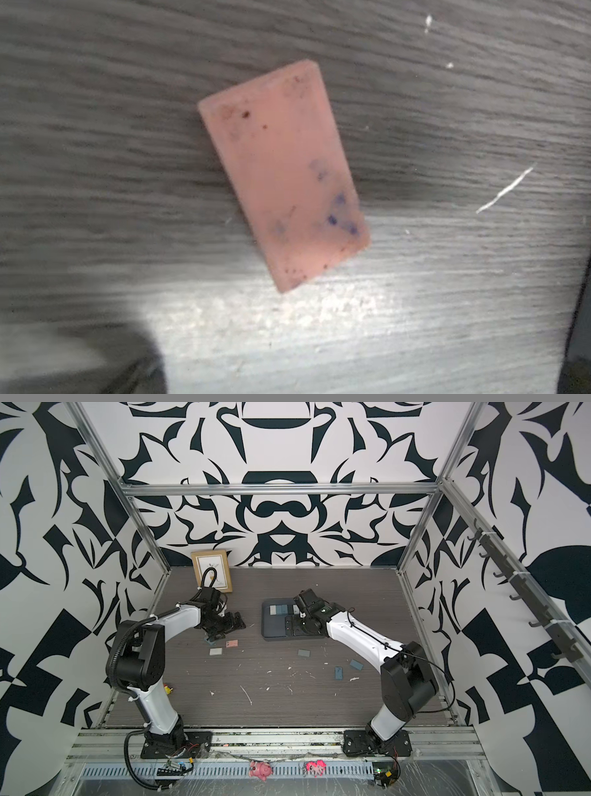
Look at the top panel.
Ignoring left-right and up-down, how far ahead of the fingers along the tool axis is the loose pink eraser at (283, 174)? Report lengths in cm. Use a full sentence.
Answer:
Ignoring sideways offset, the loose pink eraser at (283, 174) is ahead of the fingertips along the gripper's pointing direction by 1.4 centimetres.
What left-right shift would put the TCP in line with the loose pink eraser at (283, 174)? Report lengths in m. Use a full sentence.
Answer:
The off-center distance of the loose pink eraser at (283, 174) from the gripper centerline is 0.015 metres to the left.
